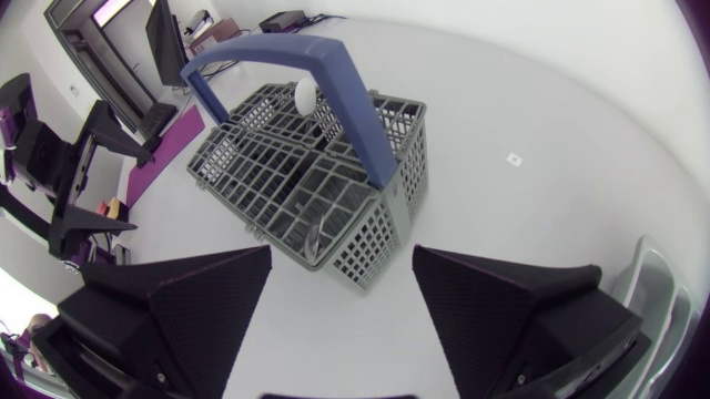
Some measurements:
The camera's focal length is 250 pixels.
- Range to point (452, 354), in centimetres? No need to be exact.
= 7
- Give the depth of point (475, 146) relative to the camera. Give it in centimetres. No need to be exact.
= 29
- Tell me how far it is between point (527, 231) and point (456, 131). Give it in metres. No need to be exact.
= 0.16
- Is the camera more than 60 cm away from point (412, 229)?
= no
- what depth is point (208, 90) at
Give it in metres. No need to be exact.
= 0.23
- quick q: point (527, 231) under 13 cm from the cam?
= no
